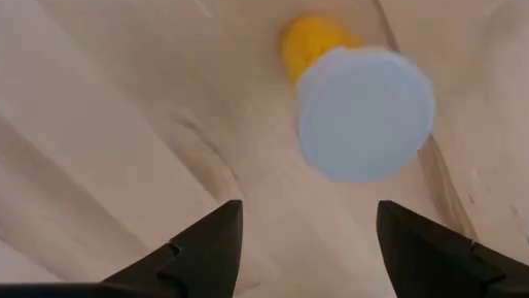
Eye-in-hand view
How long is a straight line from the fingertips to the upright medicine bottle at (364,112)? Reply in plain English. The upright medicine bottle at (364,112) sits 5.5 centimeters from the gripper's fingertips.
